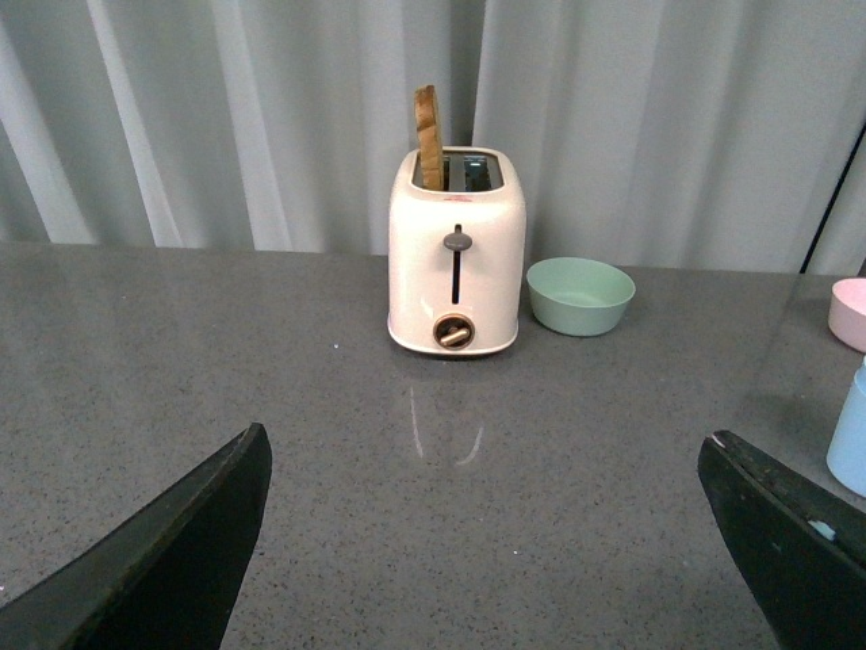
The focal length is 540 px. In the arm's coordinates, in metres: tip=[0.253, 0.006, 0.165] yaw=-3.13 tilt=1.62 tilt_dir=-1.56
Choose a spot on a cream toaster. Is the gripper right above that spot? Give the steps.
Cream toaster: pixel (455, 252)
Going straight down, the gripper lands: below the image
Gap right in the image ≈ 0.014 m
Gap up in the image ≈ 0.368 m
Image right, in the arm's axes = (cos(yaw), sin(yaw)) = (cos(-3.13), sin(-3.13)) = (-1.000, -0.012)
Image up, in the arm's axes = (-sin(yaw), cos(yaw)) = (0.012, -1.000)
Move = gap right × image right + gap up × image up = 0.014 × (-1.000, -0.012) + 0.368 × (0.012, -1.000) = (-0.010, -0.368) m
Target = tip + move = (0.253, 0.006) + (-0.010, -0.368) = (0.243, -0.362) m
Length of the move = √((-0.010)² + (-0.368)²) = 0.368 m
Lined up (within 0.02 m)? 0.368 ≥ 0.02, so no
